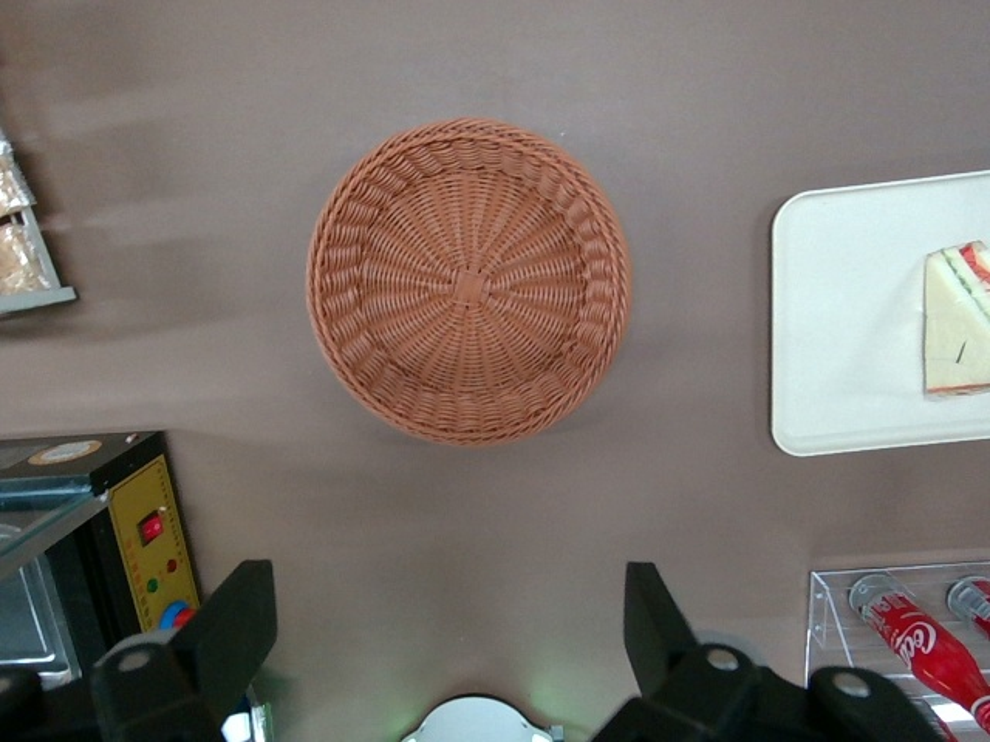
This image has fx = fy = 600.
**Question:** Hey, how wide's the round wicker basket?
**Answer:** About 0.29m, judging by the image.

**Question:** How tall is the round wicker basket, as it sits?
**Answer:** It stands 0.06m high.

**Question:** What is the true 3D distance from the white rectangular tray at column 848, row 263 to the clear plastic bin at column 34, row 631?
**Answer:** Somewhere around 0.87m.

